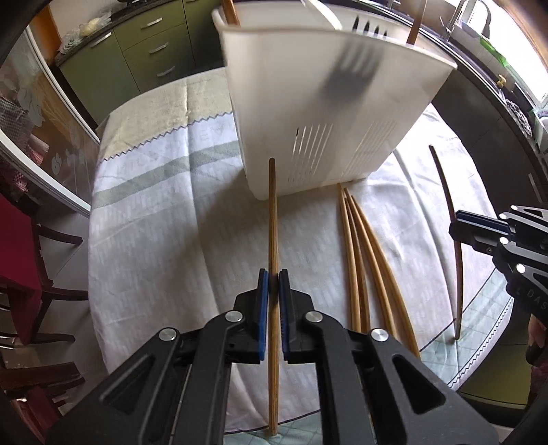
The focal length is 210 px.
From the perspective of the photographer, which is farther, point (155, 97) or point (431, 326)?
point (155, 97)

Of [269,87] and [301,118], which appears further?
[301,118]

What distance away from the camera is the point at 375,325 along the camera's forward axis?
163 millimetres

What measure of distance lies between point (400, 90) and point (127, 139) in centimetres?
31.2

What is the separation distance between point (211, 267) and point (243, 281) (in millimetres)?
30

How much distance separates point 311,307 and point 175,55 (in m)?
1.694

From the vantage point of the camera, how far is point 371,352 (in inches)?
2.38

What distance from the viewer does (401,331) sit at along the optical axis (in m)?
0.160

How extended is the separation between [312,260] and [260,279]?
84 millimetres

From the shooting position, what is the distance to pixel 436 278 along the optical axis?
17.7cm

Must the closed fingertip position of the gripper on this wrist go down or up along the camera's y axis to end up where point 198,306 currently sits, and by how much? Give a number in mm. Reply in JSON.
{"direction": "down", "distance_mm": 37}

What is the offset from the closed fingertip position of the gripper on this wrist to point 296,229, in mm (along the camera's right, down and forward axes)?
(23, -30, 61)

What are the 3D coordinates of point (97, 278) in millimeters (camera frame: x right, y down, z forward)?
(-192, 60, 167)

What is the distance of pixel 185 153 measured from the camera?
216 mm

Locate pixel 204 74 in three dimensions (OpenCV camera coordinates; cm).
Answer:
(-11.3, -24.8, 27.2)

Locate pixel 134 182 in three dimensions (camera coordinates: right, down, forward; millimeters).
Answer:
(-161, -48, 205)

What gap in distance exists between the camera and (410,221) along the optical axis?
19.7 centimetres

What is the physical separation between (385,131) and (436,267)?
0.164 m

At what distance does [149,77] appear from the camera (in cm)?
103.6

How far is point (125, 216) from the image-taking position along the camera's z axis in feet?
0.626

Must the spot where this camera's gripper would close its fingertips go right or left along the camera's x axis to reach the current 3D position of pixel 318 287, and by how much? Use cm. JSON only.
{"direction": "right", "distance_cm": 4.0}

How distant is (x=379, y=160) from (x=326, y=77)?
12.4cm

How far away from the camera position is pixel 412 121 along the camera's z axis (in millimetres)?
119

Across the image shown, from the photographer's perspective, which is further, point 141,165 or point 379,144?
point 141,165

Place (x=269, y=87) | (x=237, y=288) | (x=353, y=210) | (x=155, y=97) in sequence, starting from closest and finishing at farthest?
(x=269, y=87) → (x=237, y=288) → (x=353, y=210) → (x=155, y=97)

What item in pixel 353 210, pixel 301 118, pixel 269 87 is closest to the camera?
pixel 269 87

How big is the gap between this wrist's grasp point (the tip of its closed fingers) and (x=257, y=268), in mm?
51
